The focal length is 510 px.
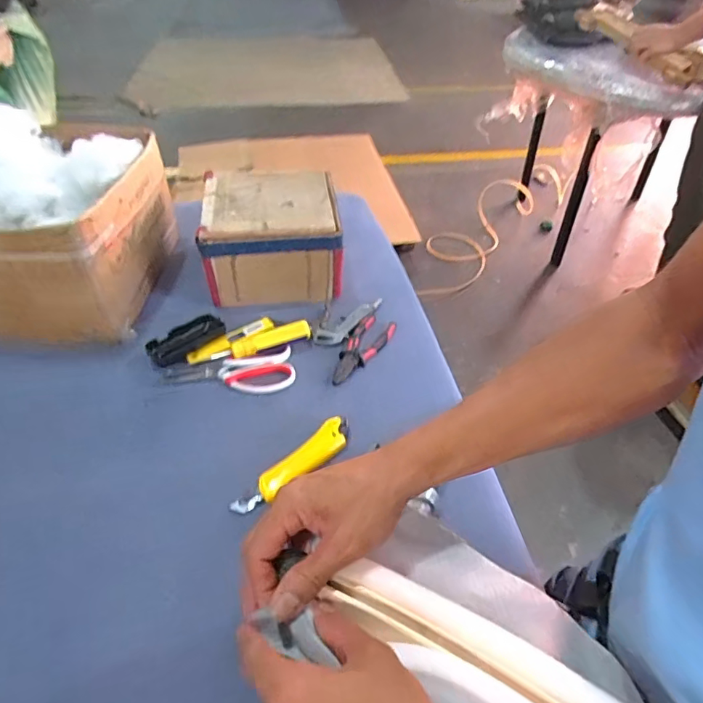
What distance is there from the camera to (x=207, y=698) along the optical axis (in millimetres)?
439

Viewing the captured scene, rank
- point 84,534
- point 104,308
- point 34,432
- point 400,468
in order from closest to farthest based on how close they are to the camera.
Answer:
point 400,468
point 84,534
point 34,432
point 104,308

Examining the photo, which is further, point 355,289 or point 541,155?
point 541,155

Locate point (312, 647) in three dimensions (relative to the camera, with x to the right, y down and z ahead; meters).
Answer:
(-0.023, 0.180, 0.310)

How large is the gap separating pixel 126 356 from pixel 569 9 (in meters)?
1.984

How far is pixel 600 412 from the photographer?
1.157 feet

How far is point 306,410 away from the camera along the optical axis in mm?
681

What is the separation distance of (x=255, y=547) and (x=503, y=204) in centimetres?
250.5

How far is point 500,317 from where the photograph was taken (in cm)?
204.8

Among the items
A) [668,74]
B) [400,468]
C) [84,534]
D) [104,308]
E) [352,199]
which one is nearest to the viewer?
[400,468]

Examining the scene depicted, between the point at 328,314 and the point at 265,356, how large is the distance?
14.0 centimetres

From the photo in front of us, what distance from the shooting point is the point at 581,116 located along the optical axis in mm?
1796

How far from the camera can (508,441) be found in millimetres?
358

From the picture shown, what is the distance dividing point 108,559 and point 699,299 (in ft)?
1.894

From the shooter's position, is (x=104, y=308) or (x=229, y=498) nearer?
(x=229, y=498)

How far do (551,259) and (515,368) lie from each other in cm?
203.8

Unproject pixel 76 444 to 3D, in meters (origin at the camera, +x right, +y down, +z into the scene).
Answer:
(-0.341, 0.116, 0.639)

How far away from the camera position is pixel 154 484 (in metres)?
0.599

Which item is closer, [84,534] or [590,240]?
[84,534]

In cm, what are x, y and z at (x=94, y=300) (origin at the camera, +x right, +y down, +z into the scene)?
(-35.3, -7.1, 70.7)

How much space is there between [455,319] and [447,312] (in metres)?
0.046

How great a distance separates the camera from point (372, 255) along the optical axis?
94.3 cm

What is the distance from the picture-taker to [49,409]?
67.8 centimetres
